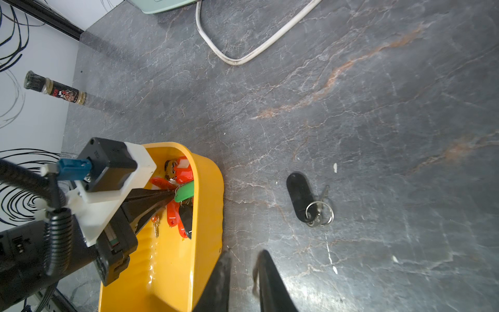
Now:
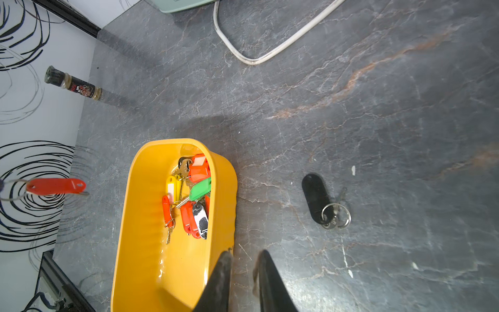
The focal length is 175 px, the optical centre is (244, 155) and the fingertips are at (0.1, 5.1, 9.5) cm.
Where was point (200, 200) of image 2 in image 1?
[186, 201]
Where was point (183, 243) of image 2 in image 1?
[172, 247]
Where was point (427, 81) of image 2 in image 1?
[402, 78]
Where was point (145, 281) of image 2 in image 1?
[135, 288]
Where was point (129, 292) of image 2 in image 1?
[118, 300]
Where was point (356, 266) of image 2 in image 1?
[340, 262]
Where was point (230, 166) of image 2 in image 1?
[216, 168]
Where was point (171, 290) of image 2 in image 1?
[161, 296]
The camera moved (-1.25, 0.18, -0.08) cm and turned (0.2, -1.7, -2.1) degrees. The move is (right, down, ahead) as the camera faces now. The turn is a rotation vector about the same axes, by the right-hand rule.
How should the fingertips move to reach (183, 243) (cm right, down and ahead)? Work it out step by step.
Match in image 1: (172, 247)
Lens distortion: small
Without the rotation = (172, 247) rotated by (-0.2, 1.7, 2.1) degrees = (175, 244)
Disparity in x = 175 - 183 = -8 px, too small to triangulate
Estimated depth ≈ 27.1 cm
Right of the camera ≈ -9.5 cm
Down from the camera ≈ 12.8 cm
From the fingertips = (right, down, depth) - fingertips = (-9.5, 12.8, 27.1) - (0.1, 5.1, 9.5) = (-9.6, 7.7, 17.6) cm
Between the fingers? no
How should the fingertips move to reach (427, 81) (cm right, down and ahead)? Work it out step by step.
Match in image 1: (402, 78)
Lens distortion: small
Without the rotation = (402, 78) rotated by (-0.2, 1.7, 2.1) degrees = (414, 83)
Disparity in x = 414 - 427 = -13 px
Pixels from centre = 414 - 244 = 170 px
Depth = (focal length × move right - pixels from centre × move ahead) / disparity = (175 × (-1.25) - 170 × (-0.08)) / (-13) = (-218.75 - (-13.6)) / (-13) = -205.15 / (-13) = 15.8 cm
Right of the camera ≈ 16.6 cm
Down from the camera ≈ -6.2 cm
From the fingertips = (right, down, depth) - fingertips = (16.6, -6.2, 15.8) - (0.1, 5.1, 9.5) = (16.5, -11.3, 6.3) cm
Between the fingers? no
